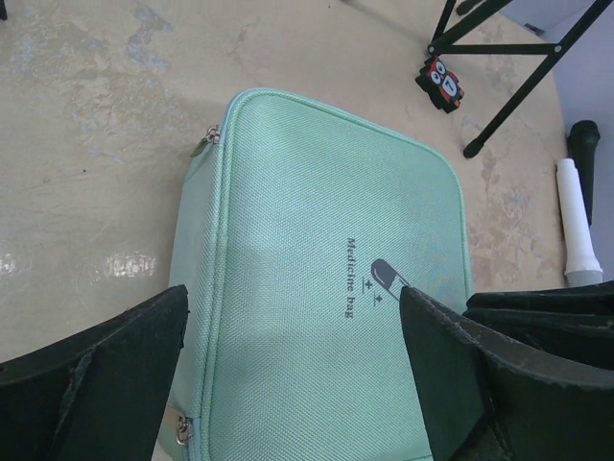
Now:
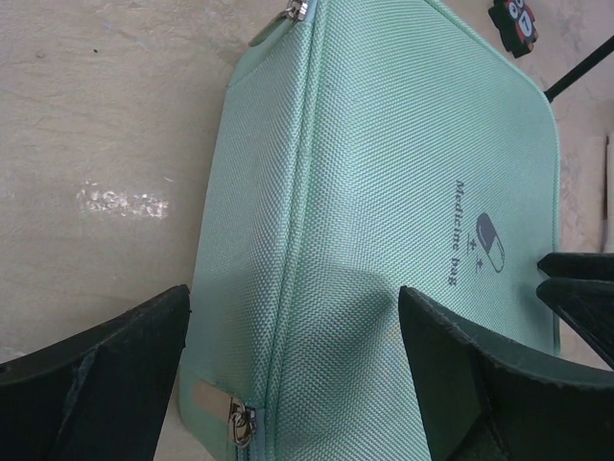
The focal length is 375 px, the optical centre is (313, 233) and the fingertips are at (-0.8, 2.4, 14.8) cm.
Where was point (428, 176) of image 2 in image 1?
[321, 238]
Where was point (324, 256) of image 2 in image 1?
[240, 305]
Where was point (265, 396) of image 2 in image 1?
[200, 408]
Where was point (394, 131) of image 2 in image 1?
[291, 209]
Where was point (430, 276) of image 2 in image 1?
[326, 313]
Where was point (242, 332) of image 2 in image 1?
[187, 357]
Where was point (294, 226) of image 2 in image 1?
[216, 286]
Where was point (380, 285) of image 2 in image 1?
[284, 323]
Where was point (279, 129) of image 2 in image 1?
[205, 218]
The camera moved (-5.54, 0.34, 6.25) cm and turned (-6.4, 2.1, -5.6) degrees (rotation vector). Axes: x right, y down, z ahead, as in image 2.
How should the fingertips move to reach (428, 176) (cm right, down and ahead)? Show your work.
Match in image 1: (321, 238)
Lens distortion: small
With the camera's turn undone = (321, 238) rotated by (6.4, -2.1, 5.6) degrees = (309, 196)
Disparity in x = 309 − 428 = -119 px
Pixels from centre = 309 − 313 = -4 px
Depth = (focal length × move right − pixels from centre × move ahead) / disparity = (375 × (-5.54) − (-4) × 6.25) / (-119) = (-2077.5 − (-25)) / (-119) = -2052.5 / (-119) = 17.2 cm
Right of the camera = (x − centre x) × depth / focal length = (428 − 313) × 17.2 / 375 = 5.3 cm
Down from the camera = (y − centre y) × depth / focal length = (176 − 233) × 17.2 / 375 = -2.6 cm
Offset = (right, down, depth) − fingertips = (5.3, -2.6, 17.2) − (-0.8, 2.4, 14.8) = (6.1, -5.0, 2.4) cm
Between the fingers? no
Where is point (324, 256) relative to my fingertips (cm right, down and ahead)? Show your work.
Match in image 1: (240, 305)
Lens distortion: small
With the camera's turn undone = (240, 305) rotated by (6.4, -2.1, 5.6) degrees = (222, 255)
Disparity in x = 222 − 324 = -102 px
Pixels from centre = 222 − 313 = -91 px
Depth = (focal length × move right − pixels from centre × move ahead) / disparity = (375 × (-5.54) − (-91) × 6.25) / (-102) = (-2077.5 − (-568.75)) / (-102) = -1508.75 / (-102) = 14.8 cm
Right of the camera = (x − centre x) × depth / focal length = (324 − 313) × 14.8 / 375 = 0.4 cm
Down from the camera = (y − centre y) × depth / focal length = (256 − 233) × 14.8 / 375 = 0.9 cm
Offset = (right, down, depth) − fingertips = (0.4, 0.9, 14.8) − (-0.8, 2.4, 14.8) = (1.2, -1.5, 0.0) cm
Between the fingers? maybe
